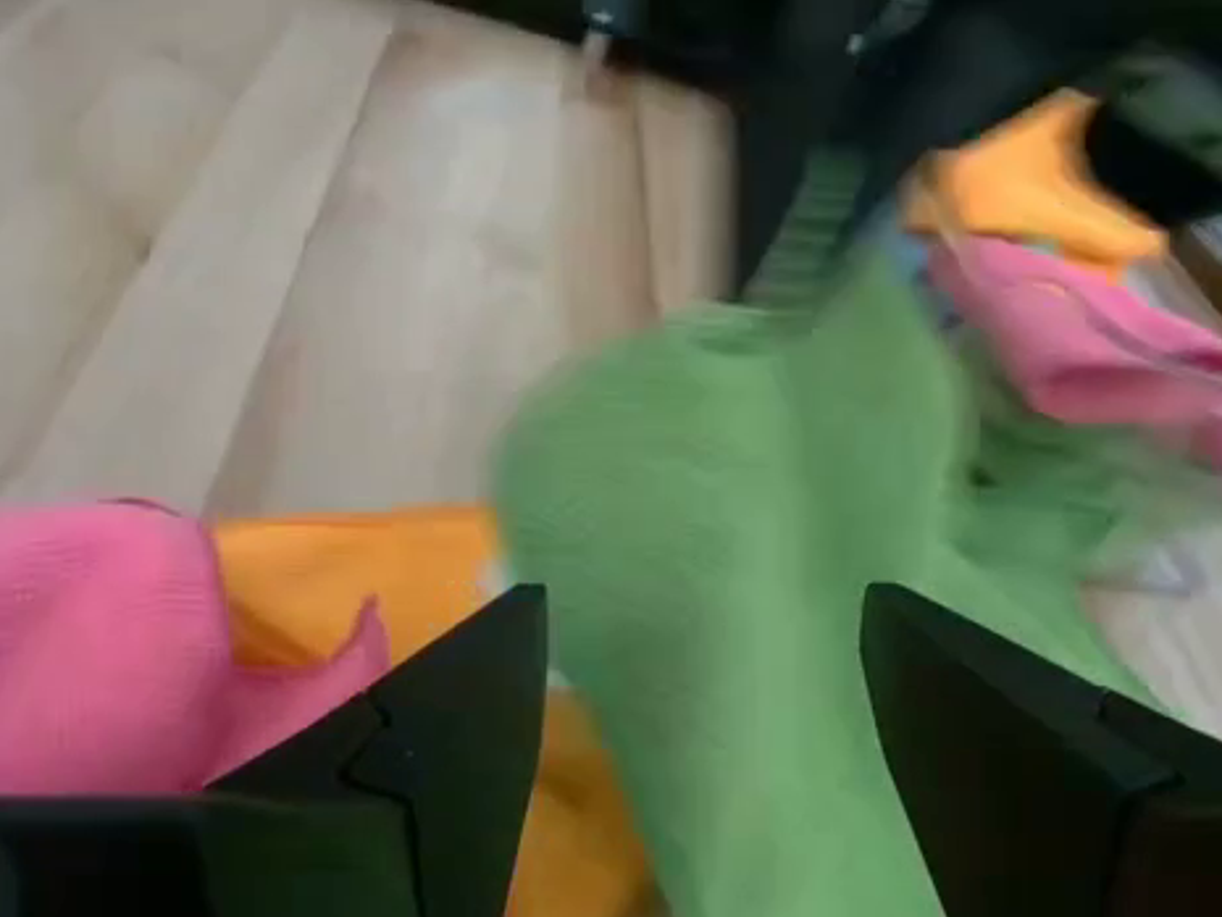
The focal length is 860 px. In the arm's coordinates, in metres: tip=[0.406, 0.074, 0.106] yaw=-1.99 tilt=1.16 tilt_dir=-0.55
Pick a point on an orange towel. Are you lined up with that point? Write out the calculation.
Orange towel: pixel (413, 555)
Going straight down, the gripper lands at: (540, 893)
Offset right in the picture: about -0.042 m
Offset up in the picture: about 0.087 m
Picture right, in the arm's axes = (cos(yaw), sin(yaw)) = (cos(-1.99), sin(-1.99)) = (-0.407, -0.913)
Picture up, in the arm's axes = (-sin(yaw), cos(yaw)) = (0.913, -0.407)
Move = offset right * picture right + offset up * picture up = -0.042 * (-0.407, -0.913) + 0.087 * (0.913, -0.407) = (0.097, 0.003) m
Target = tip + move = (0.406, 0.074) + (0.097, 0.003) = (0.503, 0.077) m
Distance to move = sqrt(0.097^2 + 0.003^2) = 0.097 m
Lined up (within 0.02 m)? 0.097 >= 0.02, so no
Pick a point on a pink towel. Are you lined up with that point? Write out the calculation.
Pink towel: pixel (1084, 382)
Going straight down, the gripper lands at: (540, 893)
Offset right in the picture: about 0.147 m
Offset up in the picture: about 0.144 m
Picture right, in the arm's axes = (cos(yaw), sin(yaw)) = (cos(-1.99), sin(-1.99)) = (-0.407, -0.913)
Picture up, in the arm's axes = (-sin(yaw), cos(yaw)) = (0.913, -0.407)
Move = offset right * picture right + offset up * picture up = 0.147 * (-0.407, -0.913) + 0.144 * (0.913, -0.407) = (0.072, -0.193) m
Target = tip + move = (0.406, 0.074) + (0.072, -0.193) = (0.478, -0.119) m
Distance to move = sqrt(0.072^2 + (-0.193)^2) = 0.206 m
Lined up (within 0.02 m)? 0.206 >= 0.02, so no
